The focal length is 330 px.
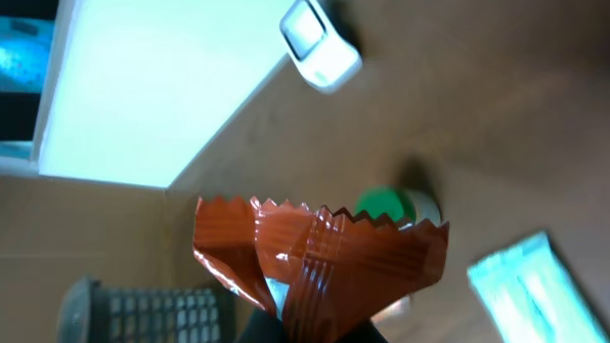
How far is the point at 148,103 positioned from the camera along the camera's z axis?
0.73 metres

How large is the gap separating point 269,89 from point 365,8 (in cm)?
26.4

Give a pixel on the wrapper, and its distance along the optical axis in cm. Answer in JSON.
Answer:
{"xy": [322, 259], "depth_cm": 7.7}

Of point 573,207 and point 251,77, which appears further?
point 251,77

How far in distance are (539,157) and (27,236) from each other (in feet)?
3.38

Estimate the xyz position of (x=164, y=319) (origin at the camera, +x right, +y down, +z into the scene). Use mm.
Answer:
(-251, 264, 584)

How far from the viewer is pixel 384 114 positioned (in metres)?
0.48

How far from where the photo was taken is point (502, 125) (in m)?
0.36

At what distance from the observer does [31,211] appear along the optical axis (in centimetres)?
81.3

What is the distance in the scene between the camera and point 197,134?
877mm

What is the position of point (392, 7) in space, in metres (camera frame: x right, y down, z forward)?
(0.129, -0.243, 0.491)

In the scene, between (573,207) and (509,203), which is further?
(509,203)

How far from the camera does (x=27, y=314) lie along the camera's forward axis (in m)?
0.73

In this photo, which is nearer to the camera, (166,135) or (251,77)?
(251,77)

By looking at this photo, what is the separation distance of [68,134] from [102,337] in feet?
1.65

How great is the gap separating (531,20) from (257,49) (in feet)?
1.53

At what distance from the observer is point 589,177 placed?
0.30 m

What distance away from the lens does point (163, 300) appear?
1.964 ft
